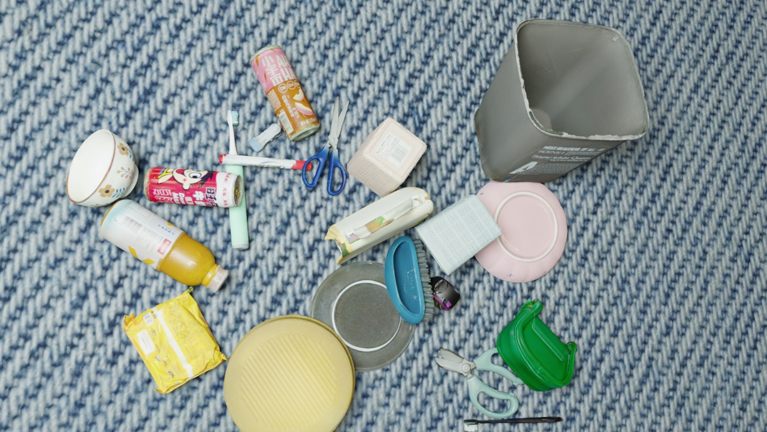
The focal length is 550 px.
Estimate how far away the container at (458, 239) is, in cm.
89.4
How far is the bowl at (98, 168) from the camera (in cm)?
80.0
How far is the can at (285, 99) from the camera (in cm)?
88.7
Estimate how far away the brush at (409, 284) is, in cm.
88.0
